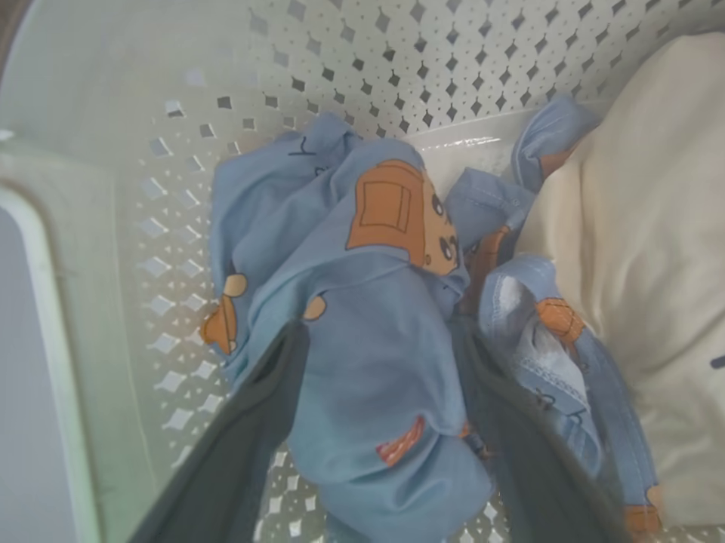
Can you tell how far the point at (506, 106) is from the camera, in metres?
0.163
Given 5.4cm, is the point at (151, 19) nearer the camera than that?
no
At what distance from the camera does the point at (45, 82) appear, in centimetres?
9.2
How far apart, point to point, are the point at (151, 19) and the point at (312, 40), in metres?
0.045
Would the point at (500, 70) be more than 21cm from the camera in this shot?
no
